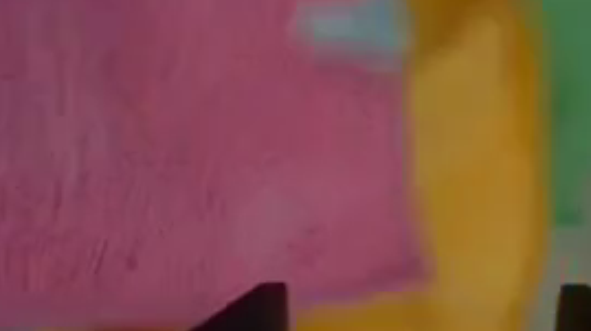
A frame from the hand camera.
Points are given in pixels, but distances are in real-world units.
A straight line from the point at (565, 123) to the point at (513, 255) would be 0.040 meters long.
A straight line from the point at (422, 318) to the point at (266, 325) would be 0.113 meters long.
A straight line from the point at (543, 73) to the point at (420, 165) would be 0.045 meters long.
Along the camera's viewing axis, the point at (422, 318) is 0.196 meters out.
